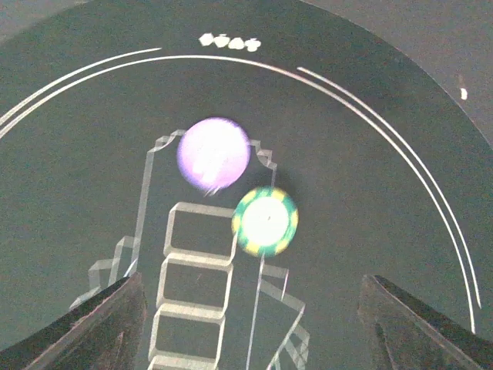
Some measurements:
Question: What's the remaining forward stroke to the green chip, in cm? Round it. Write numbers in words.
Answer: nine centimetres

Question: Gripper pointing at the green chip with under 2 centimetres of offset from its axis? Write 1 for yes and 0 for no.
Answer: 0

